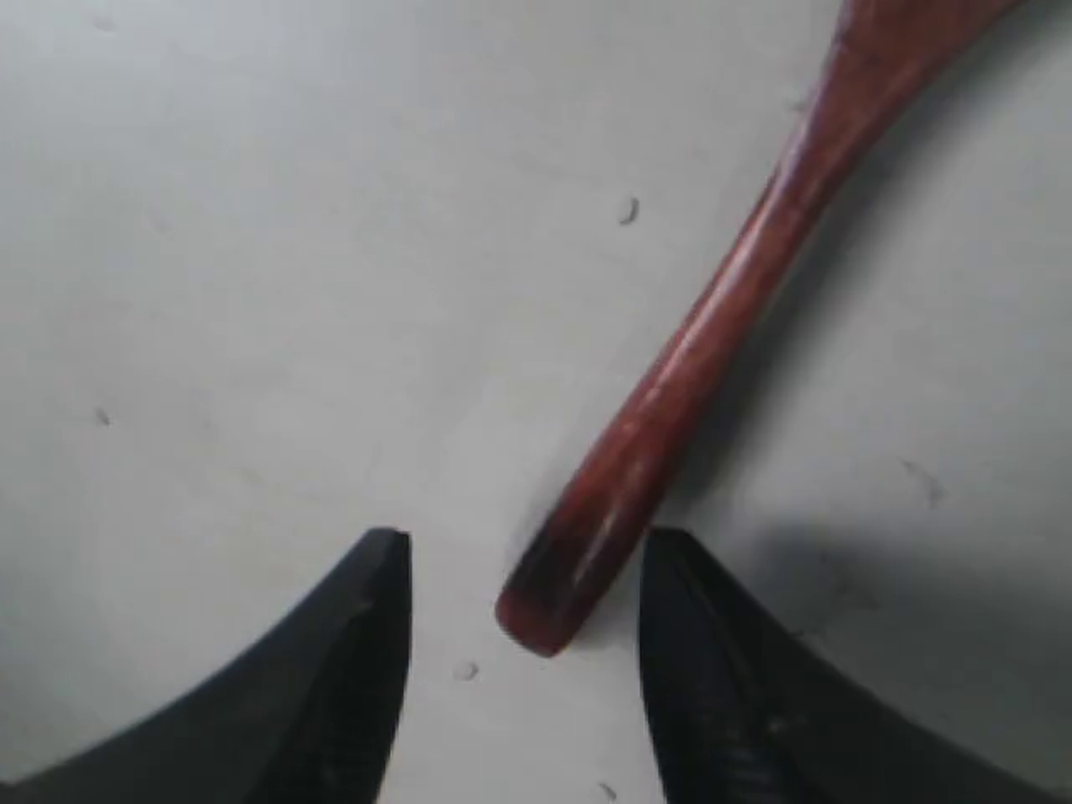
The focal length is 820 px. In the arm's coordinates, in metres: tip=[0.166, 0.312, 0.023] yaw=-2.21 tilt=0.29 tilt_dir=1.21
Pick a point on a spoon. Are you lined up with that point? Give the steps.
Spoon: at (891, 46)
Spot straight below the gripper: (550, 540)
Gap right in the picture: about 0.037 m
Gap up in the picture: about 0.074 m
Picture right, in the arm's axes = (cos(yaw), sin(yaw)) = (cos(-2.21), sin(-2.21)) = (-0.597, -0.803)
Picture up, in the arm's axes = (-sin(yaw), cos(yaw)) = (0.803, -0.597)
Move = gap right * picture right + gap up * picture up = 0.037 * (-0.597, -0.803) + 0.074 * (0.803, -0.597) = (0.037, -0.074) m
Goal = tip + move = (0.166, 0.312) + (0.037, -0.074) = (0.203, 0.238) m
Distance to move = sqrt(0.037^2 + (-0.074)^2) = 0.083 m
Lined up (within 0.02 m)? 0.083 >= 0.02, so no
